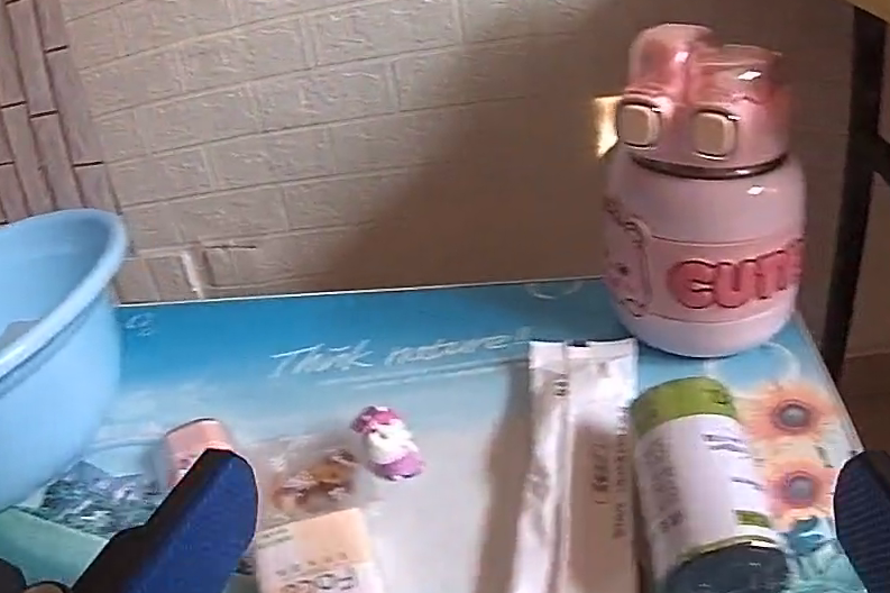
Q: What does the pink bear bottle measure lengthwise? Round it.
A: 16 cm
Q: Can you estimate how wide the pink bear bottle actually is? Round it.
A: 10 cm
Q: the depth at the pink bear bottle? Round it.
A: 31 cm
